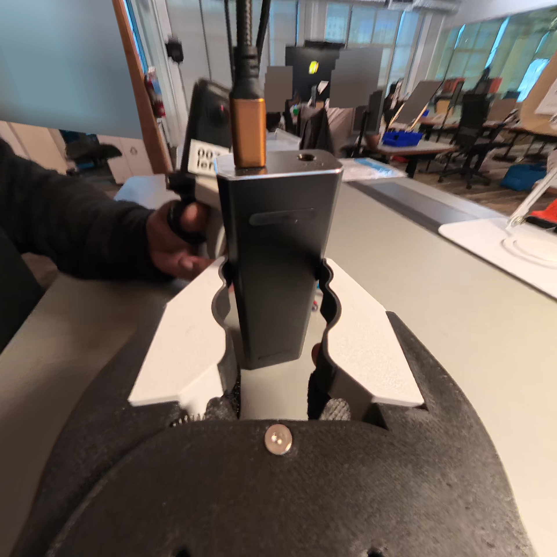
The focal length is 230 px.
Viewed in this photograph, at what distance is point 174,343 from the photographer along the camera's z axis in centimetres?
7.7

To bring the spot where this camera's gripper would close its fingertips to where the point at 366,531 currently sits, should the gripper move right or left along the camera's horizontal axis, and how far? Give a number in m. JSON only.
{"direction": "right", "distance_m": 0.016}

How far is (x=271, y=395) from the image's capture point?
18.5cm

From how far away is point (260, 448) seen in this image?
0.049 meters

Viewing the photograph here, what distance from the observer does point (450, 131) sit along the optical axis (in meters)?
3.798

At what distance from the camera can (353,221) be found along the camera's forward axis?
438 mm

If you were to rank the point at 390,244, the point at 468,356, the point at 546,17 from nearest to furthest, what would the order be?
the point at 468,356
the point at 390,244
the point at 546,17

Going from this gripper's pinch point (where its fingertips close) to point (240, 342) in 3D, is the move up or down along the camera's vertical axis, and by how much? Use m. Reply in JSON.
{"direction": "down", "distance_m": 0.075}

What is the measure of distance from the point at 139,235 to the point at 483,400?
0.355 metres

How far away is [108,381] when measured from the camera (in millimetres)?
65

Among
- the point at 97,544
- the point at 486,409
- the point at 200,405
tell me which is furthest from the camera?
the point at 486,409

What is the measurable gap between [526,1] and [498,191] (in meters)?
4.586

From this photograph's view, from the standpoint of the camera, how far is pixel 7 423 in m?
0.170

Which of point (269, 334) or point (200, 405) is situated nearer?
point (200, 405)

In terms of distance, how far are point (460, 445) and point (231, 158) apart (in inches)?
4.69

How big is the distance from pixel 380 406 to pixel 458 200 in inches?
24.69

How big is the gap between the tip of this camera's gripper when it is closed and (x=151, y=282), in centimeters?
21.5

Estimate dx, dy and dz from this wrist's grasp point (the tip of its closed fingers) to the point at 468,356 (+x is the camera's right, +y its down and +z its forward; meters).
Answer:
(0.174, 0.084, 0.058)

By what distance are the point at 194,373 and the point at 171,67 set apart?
20.989ft

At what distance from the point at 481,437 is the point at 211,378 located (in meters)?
0.069

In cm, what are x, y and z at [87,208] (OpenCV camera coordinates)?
(-22.6, -8.3, 27.7)

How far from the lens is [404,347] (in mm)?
78

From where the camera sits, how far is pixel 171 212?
207 millimetres

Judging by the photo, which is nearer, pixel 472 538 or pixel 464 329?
pixel 472 538

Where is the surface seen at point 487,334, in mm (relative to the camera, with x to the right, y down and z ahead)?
(207, 55, 232)

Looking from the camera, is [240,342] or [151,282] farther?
[151,282]

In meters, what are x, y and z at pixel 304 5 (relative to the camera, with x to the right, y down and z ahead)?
(0.536, -5.698, 4.876)
